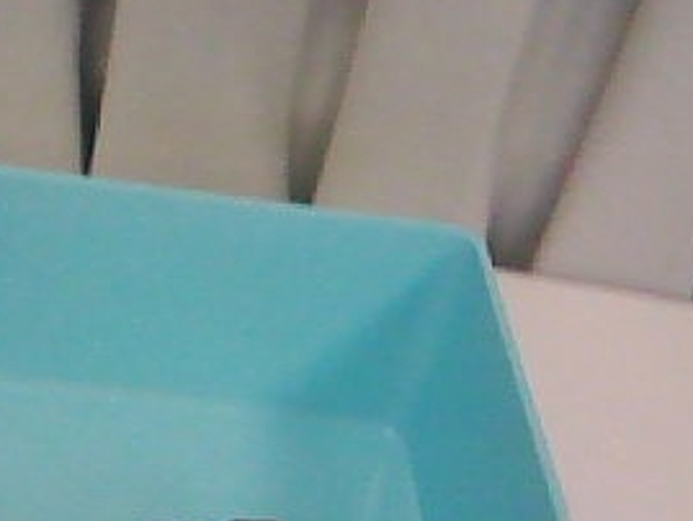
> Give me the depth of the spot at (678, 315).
That's 0.681 meters.
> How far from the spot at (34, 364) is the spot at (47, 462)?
approx 0.048 meters
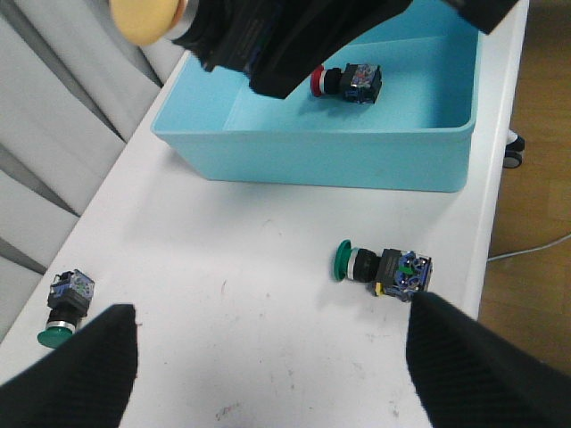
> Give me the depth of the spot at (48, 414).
That's 0.069 meters.
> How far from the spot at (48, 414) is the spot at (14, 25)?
approx 0.509 meters
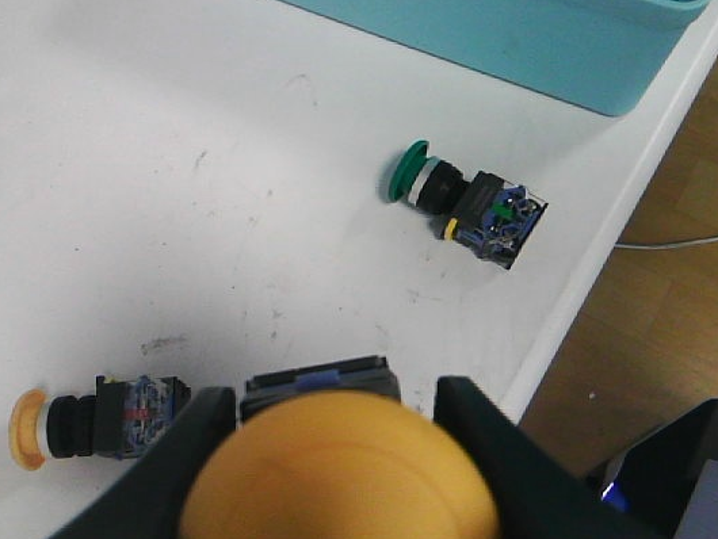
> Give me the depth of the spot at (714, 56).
That's 0.394 meters.
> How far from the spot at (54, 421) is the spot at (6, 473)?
approx 0.054 meters
